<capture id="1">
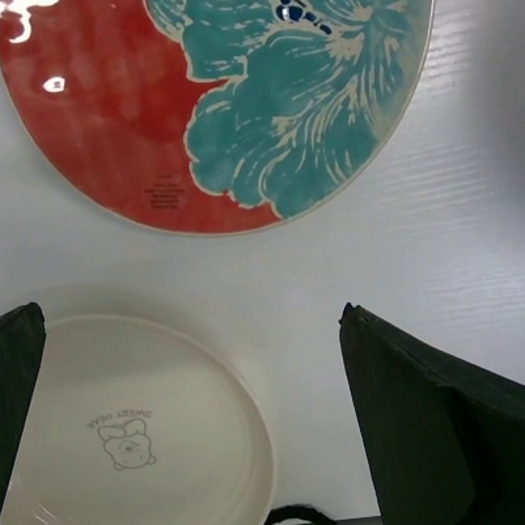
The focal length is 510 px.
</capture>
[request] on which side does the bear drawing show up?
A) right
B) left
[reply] B) left
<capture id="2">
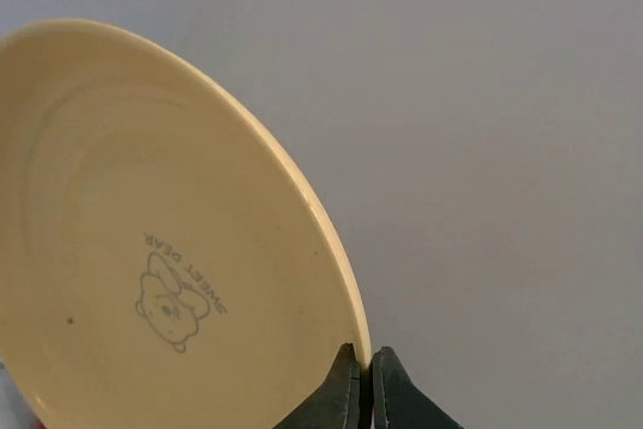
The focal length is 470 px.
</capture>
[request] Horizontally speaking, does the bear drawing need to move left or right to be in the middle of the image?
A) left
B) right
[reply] B) right
